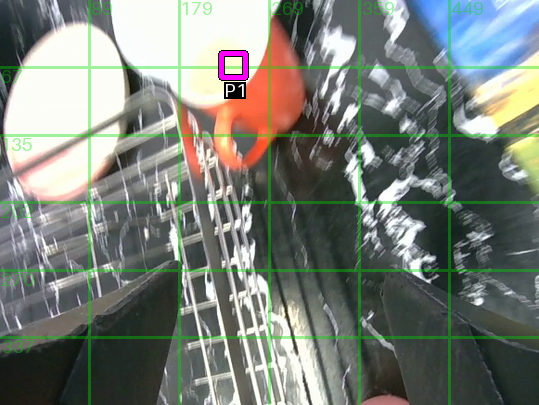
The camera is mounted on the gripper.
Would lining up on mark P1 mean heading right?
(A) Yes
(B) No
(B)
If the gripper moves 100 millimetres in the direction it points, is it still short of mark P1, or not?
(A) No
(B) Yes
(B)
